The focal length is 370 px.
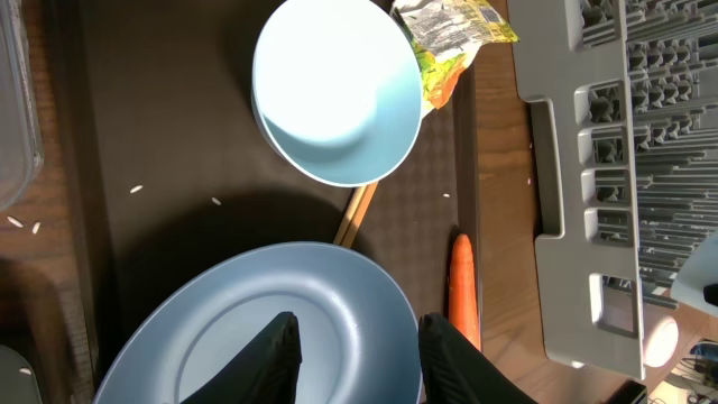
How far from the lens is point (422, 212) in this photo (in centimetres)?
32.7

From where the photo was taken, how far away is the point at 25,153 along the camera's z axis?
0.375 feet

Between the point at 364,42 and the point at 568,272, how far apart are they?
32.6 cm

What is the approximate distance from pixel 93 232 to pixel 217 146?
0.084m

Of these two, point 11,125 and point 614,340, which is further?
point 614,340

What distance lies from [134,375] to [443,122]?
11.53 inches

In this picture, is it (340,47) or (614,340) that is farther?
(614,340)

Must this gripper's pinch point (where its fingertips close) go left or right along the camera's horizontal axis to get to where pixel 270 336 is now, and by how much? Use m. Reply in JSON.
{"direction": "left", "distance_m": 0.019}

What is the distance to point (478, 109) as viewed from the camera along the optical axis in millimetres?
361

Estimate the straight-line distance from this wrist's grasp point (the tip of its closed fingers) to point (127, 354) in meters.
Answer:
0.141

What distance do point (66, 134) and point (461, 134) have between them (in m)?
0.298

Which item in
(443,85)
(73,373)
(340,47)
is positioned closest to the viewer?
(73,373)

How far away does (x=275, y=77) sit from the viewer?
0.245 metres

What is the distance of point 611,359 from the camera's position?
0.382 meters

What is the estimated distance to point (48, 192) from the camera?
191 mm

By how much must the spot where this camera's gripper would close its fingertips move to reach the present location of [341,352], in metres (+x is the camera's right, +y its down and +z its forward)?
(-0.015, 0.085, 0.192)

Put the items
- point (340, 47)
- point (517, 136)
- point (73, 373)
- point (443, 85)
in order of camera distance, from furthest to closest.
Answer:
point (517, 136), point (443, 85), point (340, 47), point (73, 373)

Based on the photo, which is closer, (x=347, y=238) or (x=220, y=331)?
(x=220, y=331)

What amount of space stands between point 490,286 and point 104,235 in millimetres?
341

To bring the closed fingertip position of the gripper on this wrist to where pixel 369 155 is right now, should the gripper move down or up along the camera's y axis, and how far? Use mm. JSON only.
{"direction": "up", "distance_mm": 67}

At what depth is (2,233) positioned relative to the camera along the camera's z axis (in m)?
0.182

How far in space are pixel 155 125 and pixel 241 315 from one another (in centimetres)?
13.2

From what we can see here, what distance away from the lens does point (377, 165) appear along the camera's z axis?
0.253 meters

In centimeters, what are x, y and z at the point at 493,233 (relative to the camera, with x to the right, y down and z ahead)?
(13.7, 3.3, 38.1)

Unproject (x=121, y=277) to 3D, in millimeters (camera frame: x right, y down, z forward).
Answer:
(-138, 43, 208)

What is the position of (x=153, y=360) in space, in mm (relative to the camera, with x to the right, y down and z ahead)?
(-115, 87, 199)

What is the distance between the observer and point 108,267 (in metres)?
0.205
